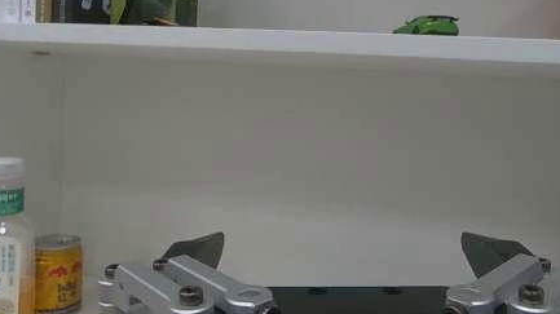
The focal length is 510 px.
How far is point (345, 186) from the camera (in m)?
0.663
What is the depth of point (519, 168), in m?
0.615
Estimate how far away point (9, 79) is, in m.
0.653
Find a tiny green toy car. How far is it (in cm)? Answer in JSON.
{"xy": [426, 23], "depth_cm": 43.9}
